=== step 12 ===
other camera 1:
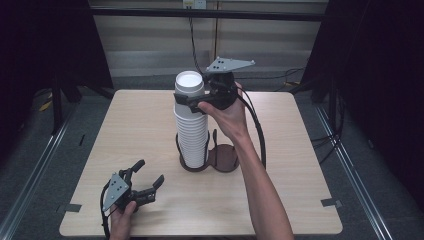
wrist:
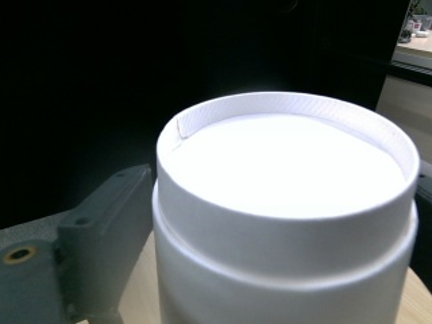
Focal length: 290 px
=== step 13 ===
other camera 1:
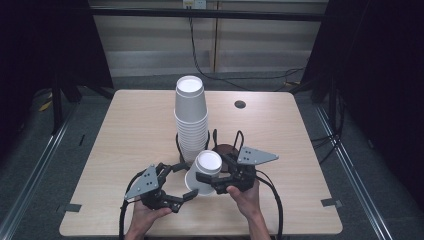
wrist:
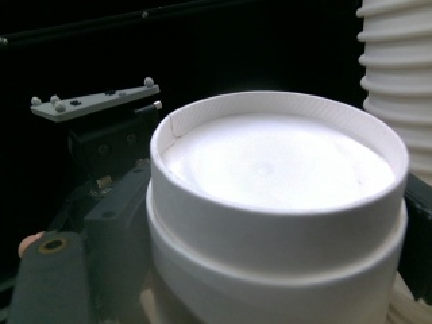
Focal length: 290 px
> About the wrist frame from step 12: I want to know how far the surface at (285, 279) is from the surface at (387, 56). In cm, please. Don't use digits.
One hundred twenty-three centimetres.
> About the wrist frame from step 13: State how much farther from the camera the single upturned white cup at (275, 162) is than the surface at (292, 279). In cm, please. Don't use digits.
Three centimetres.
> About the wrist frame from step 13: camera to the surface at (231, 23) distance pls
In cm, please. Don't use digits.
One hundred fifteen centimetres.
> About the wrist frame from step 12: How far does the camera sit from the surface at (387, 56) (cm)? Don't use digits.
One hundred three centimetres.
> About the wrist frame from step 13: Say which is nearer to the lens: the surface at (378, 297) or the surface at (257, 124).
The surface at (378, 297).
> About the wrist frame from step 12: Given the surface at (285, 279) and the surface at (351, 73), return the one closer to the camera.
The surface at (285, 279).
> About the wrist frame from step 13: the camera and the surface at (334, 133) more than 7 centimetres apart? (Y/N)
Y.
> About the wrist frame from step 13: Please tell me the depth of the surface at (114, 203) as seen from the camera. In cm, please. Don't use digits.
Seven centimetres.
